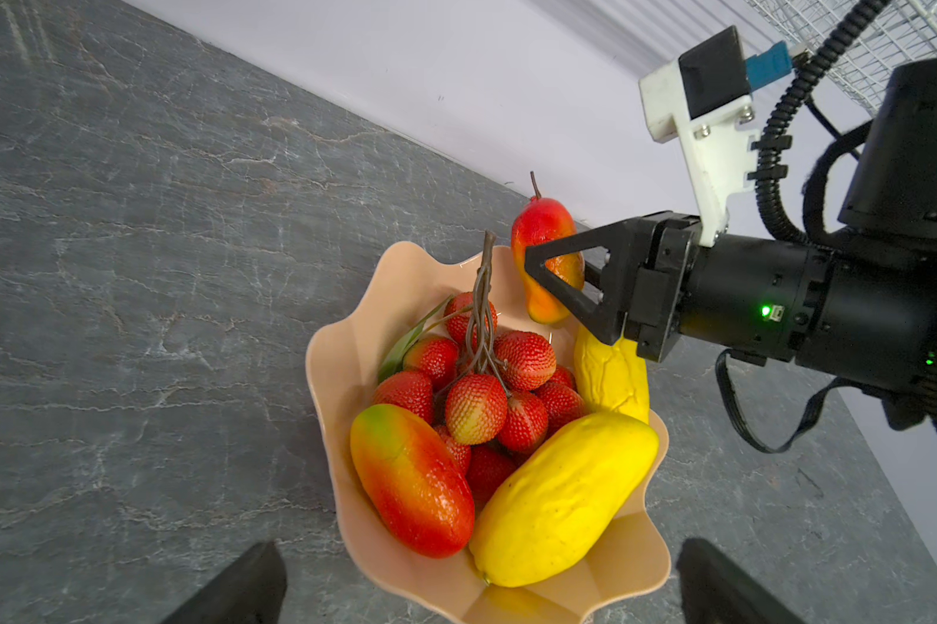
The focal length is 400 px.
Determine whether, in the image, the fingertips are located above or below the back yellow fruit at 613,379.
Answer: The fingertips appear below the back yellow fruit at 613,379 in the image.
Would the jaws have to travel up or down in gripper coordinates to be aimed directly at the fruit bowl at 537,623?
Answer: Shift down.
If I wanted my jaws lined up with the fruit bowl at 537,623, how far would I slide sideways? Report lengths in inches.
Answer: It comes to 1.4 in to the right.
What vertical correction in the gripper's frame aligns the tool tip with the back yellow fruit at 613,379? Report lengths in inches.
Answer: Go 2.3 in down.
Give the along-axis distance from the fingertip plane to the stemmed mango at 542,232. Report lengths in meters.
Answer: Approximately 0.205 m.
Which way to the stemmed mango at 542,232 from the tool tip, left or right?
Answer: My answer: right.
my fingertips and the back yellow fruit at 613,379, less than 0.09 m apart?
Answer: no
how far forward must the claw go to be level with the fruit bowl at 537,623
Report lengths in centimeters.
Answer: 5.8 cm from the fingertips.
